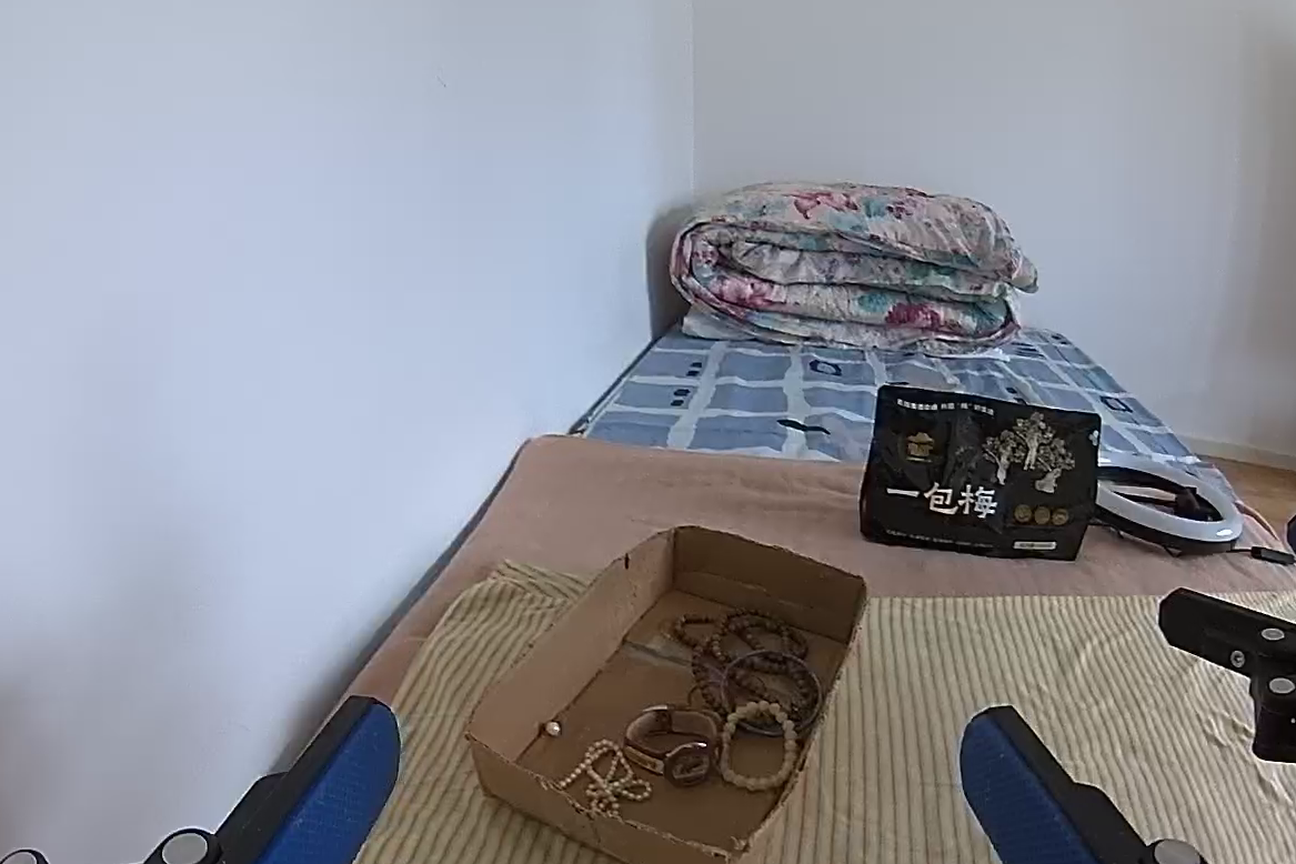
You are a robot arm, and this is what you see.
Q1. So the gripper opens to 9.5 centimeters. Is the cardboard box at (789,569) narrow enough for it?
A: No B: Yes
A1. A

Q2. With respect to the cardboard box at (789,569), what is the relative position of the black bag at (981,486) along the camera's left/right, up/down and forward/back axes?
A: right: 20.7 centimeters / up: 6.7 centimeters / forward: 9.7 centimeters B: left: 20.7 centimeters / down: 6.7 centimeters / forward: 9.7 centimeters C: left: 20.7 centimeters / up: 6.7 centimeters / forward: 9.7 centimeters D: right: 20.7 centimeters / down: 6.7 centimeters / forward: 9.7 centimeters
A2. A

